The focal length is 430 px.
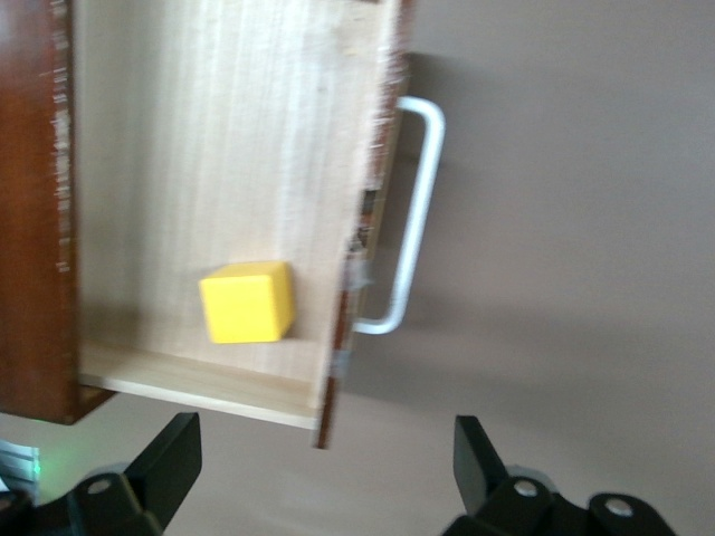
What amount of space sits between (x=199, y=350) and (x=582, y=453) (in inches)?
16.29

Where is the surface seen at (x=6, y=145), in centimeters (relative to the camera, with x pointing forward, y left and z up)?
(26.5, 21.9, 7.7)

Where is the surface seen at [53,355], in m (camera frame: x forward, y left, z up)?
(0.302, 0.216, -0.061)

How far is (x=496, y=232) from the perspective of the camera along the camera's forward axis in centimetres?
42.7

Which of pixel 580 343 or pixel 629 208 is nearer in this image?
pixel 629 208

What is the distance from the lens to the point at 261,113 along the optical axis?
1.047 ft

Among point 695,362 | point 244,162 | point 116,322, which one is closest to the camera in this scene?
point 244,162

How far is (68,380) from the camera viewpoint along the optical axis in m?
0.307

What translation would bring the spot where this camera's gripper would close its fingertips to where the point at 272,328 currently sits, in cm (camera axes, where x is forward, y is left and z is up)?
(15.4, 5.4, 1.6)

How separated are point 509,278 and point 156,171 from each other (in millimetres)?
337

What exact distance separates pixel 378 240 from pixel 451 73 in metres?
0.173

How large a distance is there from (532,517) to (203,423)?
19.70 inches

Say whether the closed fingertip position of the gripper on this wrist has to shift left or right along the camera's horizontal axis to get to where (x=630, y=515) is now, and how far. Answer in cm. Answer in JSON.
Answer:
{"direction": "right", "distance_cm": 6.9}

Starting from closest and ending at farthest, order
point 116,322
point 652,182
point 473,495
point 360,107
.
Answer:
point 473,495 < point 360,107 < point 116,322 < point 652,182

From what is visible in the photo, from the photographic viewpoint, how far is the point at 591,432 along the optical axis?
460 mm

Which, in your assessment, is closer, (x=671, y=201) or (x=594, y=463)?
(x=671, y=201)

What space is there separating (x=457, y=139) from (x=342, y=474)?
0.398 metres

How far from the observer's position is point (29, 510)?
103 millimetres

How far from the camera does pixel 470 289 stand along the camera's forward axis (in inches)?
17.43

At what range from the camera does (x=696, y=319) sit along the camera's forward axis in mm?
420

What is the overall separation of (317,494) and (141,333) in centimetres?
29.8

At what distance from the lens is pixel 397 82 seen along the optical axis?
235 mm

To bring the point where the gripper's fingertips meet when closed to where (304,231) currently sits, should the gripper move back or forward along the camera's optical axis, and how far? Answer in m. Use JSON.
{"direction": "forward", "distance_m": 0.172}

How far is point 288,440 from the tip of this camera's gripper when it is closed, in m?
0.382

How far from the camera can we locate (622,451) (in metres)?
0.460

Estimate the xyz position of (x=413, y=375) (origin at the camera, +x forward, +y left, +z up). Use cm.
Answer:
(47.2, -5.8, -11.6)
